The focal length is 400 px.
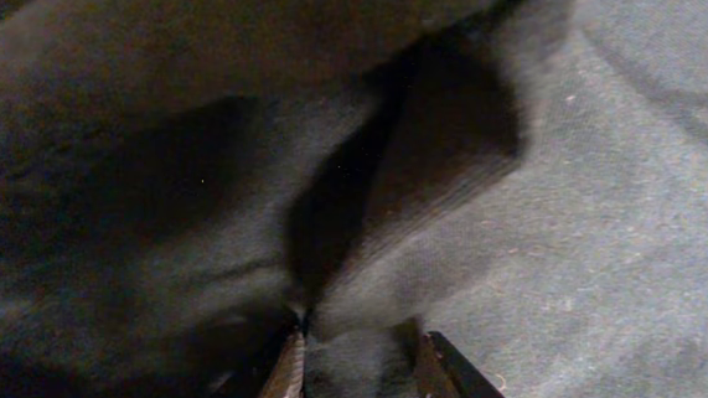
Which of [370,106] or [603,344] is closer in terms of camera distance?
[370,106]

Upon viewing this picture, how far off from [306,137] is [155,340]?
0.059 meters

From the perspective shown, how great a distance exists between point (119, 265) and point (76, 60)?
0.144 ft

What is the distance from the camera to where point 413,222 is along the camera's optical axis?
3.86 inches

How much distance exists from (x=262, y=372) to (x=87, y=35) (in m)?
0.070

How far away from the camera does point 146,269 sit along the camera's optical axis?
3.63 inches

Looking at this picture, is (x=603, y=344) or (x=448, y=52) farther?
(x=603, y=344)

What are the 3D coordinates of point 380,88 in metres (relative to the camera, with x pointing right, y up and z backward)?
(0.006, 0.026, -0.095)

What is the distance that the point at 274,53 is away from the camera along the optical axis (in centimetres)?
8.6

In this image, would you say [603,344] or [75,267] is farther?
[603,344]

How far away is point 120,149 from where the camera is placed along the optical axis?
0.283 ft

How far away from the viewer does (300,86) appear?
0.092 metres

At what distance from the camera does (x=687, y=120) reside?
0.109 m

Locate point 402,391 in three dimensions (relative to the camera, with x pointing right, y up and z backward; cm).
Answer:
(1.3, -5.1, -10.6)

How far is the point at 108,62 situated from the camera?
0.080 m

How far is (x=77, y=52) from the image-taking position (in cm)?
7.8

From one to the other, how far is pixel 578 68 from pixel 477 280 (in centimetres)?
6.1

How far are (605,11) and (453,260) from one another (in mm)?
71

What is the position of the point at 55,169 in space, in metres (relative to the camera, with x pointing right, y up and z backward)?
(-0.062, 0.006, -0.084)

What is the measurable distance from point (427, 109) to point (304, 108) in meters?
0.030

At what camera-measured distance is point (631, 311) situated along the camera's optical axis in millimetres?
123
